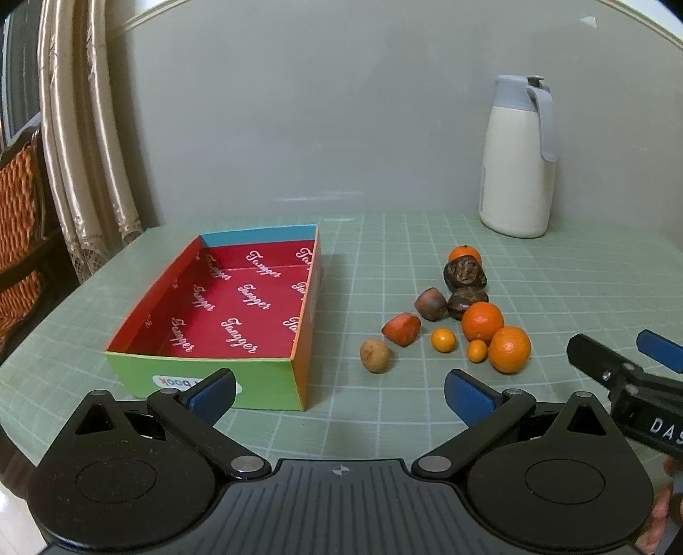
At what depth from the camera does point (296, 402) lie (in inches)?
8.72

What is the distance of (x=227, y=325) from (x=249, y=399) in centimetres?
11.8

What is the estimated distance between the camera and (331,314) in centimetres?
32.9

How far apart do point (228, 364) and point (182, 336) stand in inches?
5.70

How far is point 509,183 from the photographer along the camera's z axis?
0.42 metres

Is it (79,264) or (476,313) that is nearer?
(476,313)

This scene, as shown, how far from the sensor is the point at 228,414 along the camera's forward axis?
225 millimetres

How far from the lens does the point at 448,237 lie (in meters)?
0.47

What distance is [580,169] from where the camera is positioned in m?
0.47

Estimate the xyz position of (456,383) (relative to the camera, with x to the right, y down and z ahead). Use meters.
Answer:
(0.048, 0.037, 0.121)

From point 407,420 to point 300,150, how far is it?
1.695 ft

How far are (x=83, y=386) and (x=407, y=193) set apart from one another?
591mm

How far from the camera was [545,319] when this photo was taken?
291 mm

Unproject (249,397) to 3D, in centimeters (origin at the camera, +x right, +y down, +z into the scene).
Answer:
(-6.7, 7.6, 21.9)

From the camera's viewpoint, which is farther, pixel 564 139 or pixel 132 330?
pixel 564 139

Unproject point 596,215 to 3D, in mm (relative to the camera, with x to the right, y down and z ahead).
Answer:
(553, -170, 506)

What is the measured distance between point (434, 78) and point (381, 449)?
561 millimetres

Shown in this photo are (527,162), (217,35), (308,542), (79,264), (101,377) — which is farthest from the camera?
(79,264)

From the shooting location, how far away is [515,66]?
1.309ft

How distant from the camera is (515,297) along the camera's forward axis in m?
0.33

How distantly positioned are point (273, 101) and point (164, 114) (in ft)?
0.87

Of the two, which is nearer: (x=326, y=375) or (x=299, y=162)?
(x=326, y=375)

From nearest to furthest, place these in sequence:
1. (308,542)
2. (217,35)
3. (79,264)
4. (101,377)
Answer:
(308,542)
(101,377)
(217,35)
(79,264)
